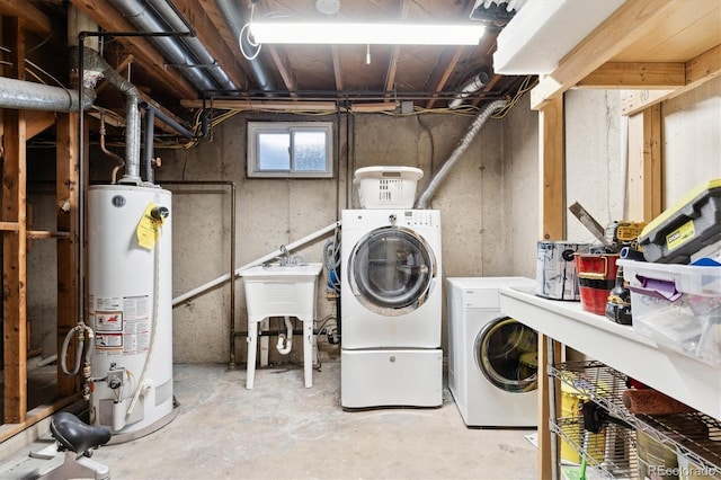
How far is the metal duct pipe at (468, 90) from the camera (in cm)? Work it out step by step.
Opposite edges: (448, 106), (487, 73)
Actual span ≈ 39.6 cm
Apparent span = sqrt((487 - 448)^2 + (106 - 73)^2) = 51 px
Focal length ≈ 370 px
Depth = focal length * actual span / apparent span = 370 * 39.6 / 51 = 287.3 cm
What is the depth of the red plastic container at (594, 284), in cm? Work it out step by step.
Opposite edges: (597, 253), (597, 314)
Actual span ≈ 14.9 cm
Apparent span = 314 - 253 = 61 px
Depth = focal length * actual span / apparent span = 370 * 14.9 / 61 = 90.4 cm
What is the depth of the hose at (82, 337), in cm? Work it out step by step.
Opposite edges: (83, 322), (68, 376)
Actual span ≈ 30.6 cm
Apparent span = sqrt((83 - 68)^2 + (376 - 322)^2) = 56 px
Depth = focal length * actual span / apparent span = 370 * 30.6 / 56 = 202.2 cm
